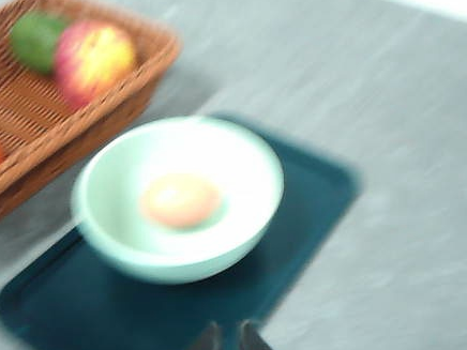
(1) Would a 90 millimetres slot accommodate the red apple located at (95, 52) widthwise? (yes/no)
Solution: yes
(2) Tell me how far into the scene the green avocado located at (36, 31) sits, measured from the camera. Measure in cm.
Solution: The z-distance from the camera to the green avocado located at (36, 31) is 44.8 centimetres.
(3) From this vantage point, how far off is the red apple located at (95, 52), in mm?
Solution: The camera is separated from the red apple located at (95, 52) by 402 millimetres.
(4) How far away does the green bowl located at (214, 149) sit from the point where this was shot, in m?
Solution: The distance between the lens and the green bowl located at (214, 149) is 0.362 metres.
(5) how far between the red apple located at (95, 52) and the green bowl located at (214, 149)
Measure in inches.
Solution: Straight-line distance, the red apple located at (95, 52) to the green bowl located at (214, 149): 5.4 inches.
